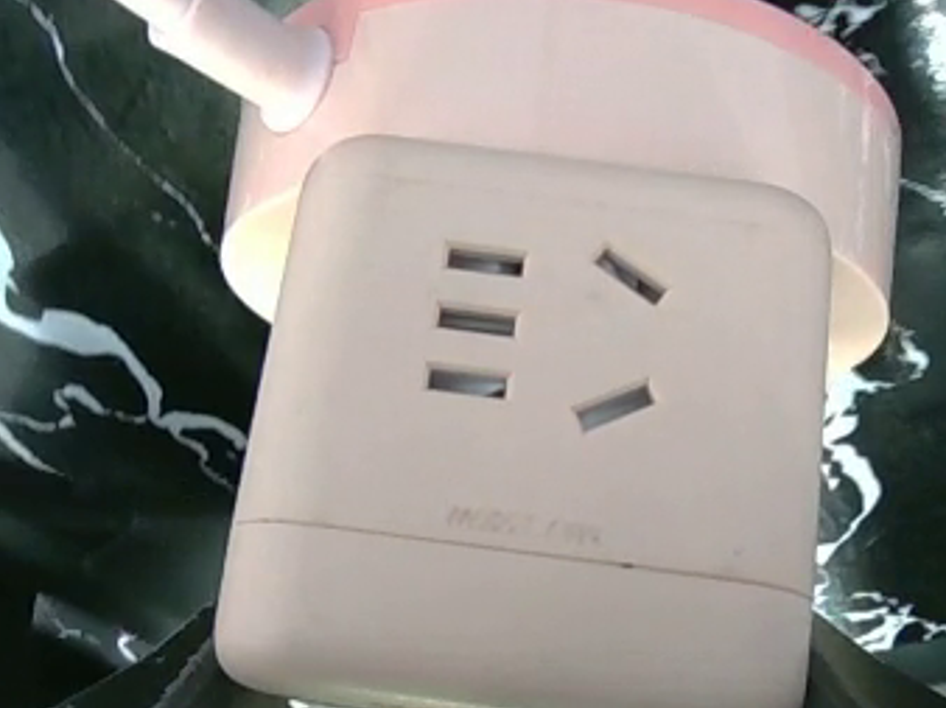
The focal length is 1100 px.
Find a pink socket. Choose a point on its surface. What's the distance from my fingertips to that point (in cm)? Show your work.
Where the fingertips would meet: pixel (513, 594), depth ~ 14.9 cm
Pink socket: pixel (544, 468), depth ~ 11.8 cm
Ahead = object depth - fingertip depth = 11.8 - 14.9 = -3.1 cm
Right of the fingertips ~ 0.4 cm
Down from the fingertips ~ -1.7 cm
Straight-line distance = sqrt(ahead**2 + right**2 + down**2) = sqrt((-3.1)**2 + 0.4**2 + (-1.7)**2) = 3.6 cm
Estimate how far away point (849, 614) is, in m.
0.28
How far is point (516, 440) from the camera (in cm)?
11.8
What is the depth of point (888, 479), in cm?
24.6
